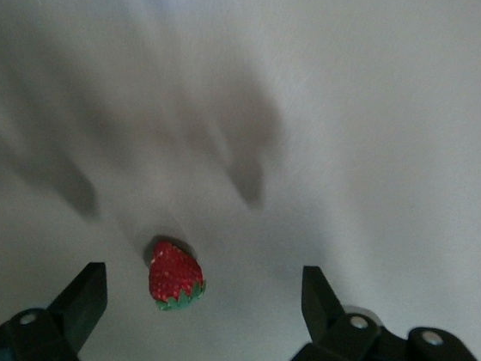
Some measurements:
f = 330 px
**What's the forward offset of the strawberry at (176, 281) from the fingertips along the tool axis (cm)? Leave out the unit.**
0.7

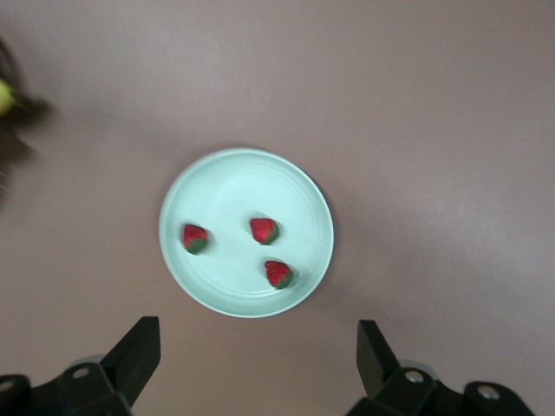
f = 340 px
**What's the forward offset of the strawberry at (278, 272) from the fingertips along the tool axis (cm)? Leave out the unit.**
22.7

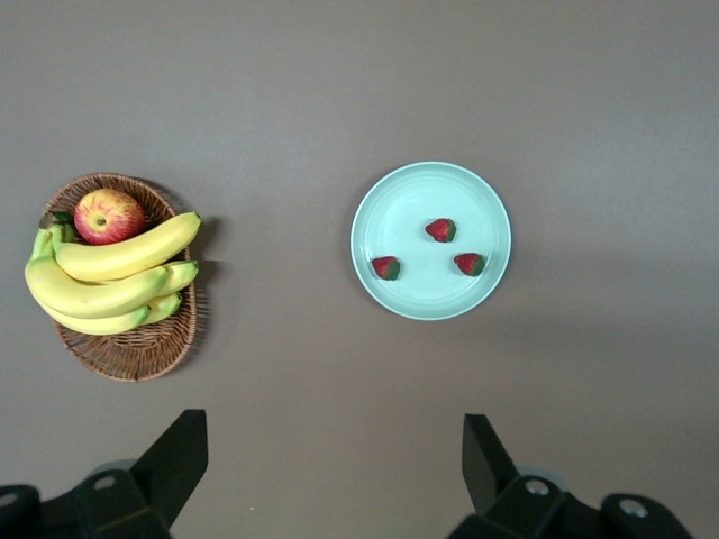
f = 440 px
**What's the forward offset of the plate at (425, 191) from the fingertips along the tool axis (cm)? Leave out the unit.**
40.1

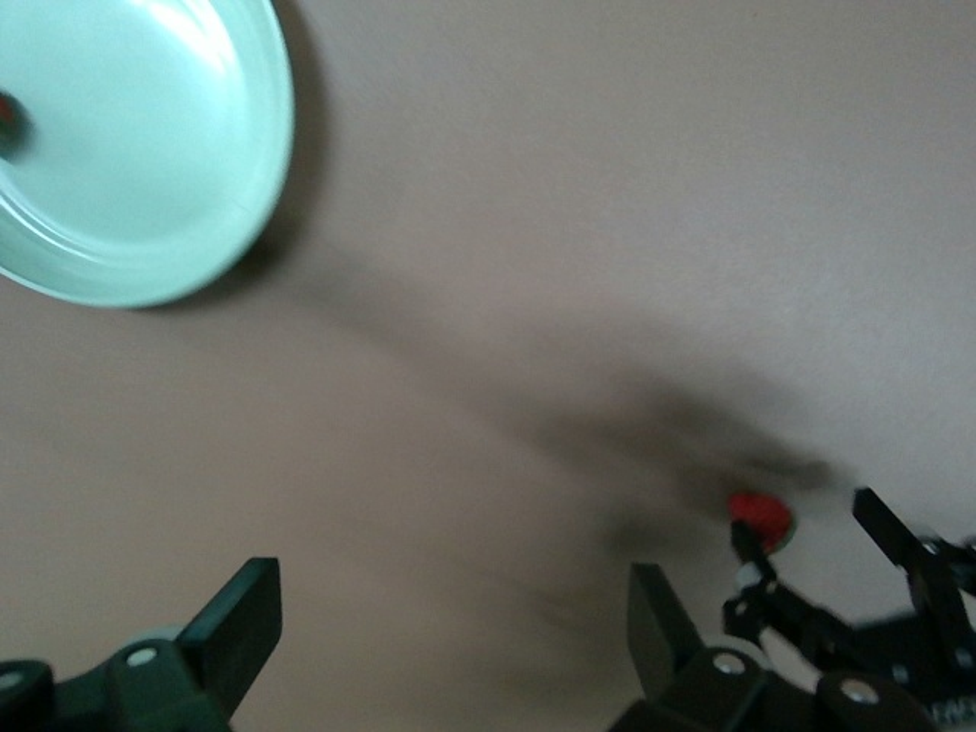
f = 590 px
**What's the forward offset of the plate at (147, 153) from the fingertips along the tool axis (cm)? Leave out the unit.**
13.9

